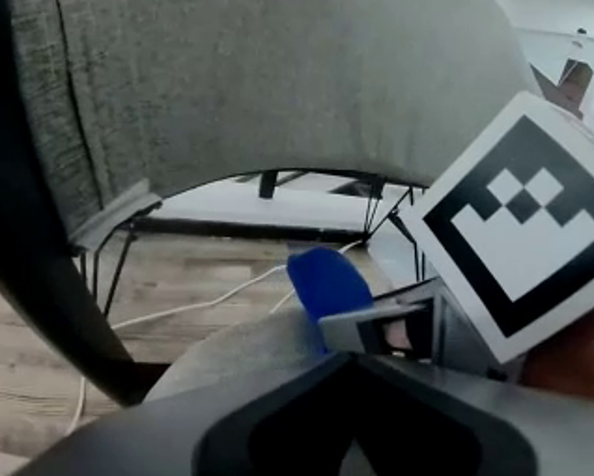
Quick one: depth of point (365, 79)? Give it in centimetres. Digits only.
22.6
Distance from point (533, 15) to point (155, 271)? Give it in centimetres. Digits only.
485.5
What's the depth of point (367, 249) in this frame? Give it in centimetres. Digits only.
112.3
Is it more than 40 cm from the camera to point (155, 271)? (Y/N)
Y.
